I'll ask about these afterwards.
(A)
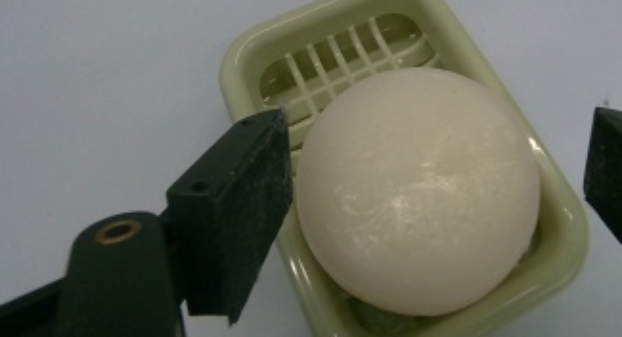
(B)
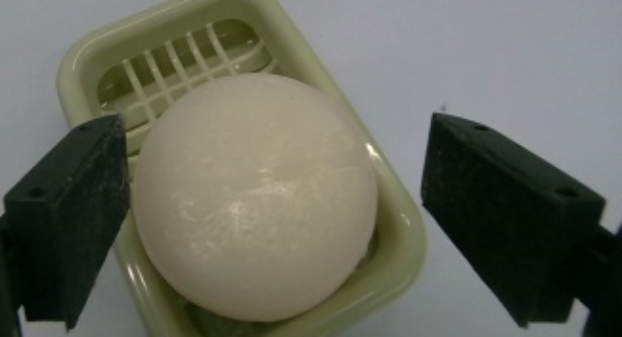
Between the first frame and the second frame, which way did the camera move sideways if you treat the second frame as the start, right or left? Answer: left
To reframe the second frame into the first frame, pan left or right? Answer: left
